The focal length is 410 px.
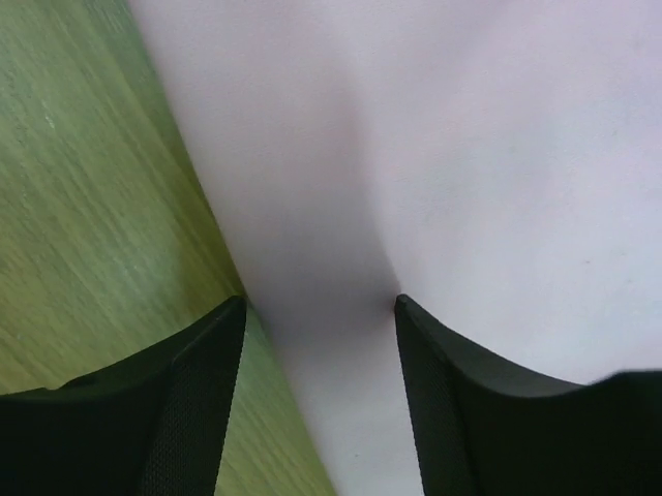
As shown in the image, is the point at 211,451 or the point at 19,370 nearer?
the point at 211,451

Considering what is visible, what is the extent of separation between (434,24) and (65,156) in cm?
11.8

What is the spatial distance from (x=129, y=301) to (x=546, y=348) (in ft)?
0.540

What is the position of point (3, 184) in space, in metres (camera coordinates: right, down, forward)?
(-0.099, -0.020, 0.121)

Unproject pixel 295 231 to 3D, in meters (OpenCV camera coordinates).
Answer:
(-0.013, -0.006, 0.139)

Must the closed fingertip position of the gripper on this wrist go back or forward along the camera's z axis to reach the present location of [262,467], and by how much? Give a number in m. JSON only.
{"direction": "forward", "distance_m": 0.025}

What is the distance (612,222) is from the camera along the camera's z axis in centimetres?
15.4

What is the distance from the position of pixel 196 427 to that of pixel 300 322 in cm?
6.1

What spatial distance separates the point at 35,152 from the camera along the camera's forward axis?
0.395 ft

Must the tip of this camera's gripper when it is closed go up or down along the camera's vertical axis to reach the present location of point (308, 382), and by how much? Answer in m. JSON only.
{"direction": "down", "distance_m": 0.032}

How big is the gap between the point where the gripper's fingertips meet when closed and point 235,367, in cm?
3.6

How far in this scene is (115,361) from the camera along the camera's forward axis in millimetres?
147

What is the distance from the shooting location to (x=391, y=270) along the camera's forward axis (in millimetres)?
147

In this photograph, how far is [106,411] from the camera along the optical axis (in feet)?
0.193

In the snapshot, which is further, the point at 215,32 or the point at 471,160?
the point at 471,160

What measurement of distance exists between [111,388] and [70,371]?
0.097m

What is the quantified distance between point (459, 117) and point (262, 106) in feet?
0.207

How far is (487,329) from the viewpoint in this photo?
0.528 ft

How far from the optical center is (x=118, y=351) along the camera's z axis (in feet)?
0.478

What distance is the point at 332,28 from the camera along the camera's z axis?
11.6 centimetres

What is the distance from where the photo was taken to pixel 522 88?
131 mm

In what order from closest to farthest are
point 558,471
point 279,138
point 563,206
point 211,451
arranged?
1. point 558,471
2. point 211,451
3. point 279,138
4. point 563,206

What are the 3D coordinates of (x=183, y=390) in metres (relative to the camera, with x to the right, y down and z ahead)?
(-0.033, 0.030, 0.088)

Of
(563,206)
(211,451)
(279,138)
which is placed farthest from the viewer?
(563,206)

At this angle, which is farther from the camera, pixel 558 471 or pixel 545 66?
pixel 545 66

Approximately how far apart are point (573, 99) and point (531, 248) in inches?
2.09

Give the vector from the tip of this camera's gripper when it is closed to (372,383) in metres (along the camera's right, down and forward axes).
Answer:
(0.022, 0.034, 0.013)
